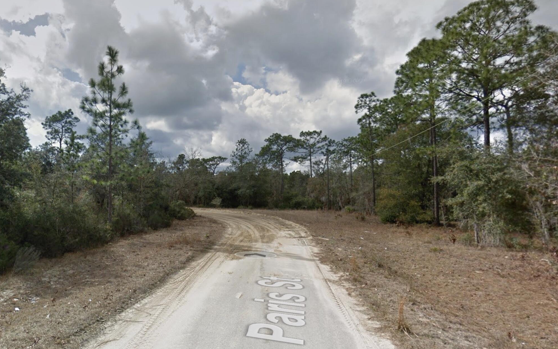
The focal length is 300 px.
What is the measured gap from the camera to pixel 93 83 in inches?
458

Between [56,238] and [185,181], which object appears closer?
[56,238]

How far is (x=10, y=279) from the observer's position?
5797mm

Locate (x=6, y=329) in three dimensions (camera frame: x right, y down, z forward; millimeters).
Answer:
(-3680, 2094, 3587)

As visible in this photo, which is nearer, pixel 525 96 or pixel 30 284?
pixel 30 284

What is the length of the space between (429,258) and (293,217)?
14174 mm

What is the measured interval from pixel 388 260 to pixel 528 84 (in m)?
9.05

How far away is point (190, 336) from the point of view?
366cm

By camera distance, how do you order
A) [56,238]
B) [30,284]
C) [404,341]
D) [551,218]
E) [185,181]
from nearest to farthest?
[404,341] < [30,284] < [56,238] < [551,218] < [185,181]

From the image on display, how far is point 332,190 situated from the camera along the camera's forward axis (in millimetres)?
39692

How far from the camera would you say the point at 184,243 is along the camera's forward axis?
1056 centimetres

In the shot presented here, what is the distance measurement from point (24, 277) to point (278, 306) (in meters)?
5.75

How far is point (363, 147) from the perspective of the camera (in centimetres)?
2937

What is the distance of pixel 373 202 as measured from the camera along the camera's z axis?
28.8 meters

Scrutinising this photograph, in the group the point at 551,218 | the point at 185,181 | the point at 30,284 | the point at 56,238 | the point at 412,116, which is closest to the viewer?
the point at 30,284

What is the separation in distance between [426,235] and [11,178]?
57.8ft

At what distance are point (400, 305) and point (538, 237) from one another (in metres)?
11.5

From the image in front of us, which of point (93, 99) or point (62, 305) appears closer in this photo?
point (62, 305)

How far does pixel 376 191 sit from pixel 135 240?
20.0 meters

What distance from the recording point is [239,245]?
36.1 ft

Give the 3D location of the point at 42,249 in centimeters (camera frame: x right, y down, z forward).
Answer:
(-701, 222, 807)

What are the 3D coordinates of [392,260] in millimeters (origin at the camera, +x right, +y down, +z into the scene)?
(3353, 2602, 9259)

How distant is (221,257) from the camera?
28.9ft
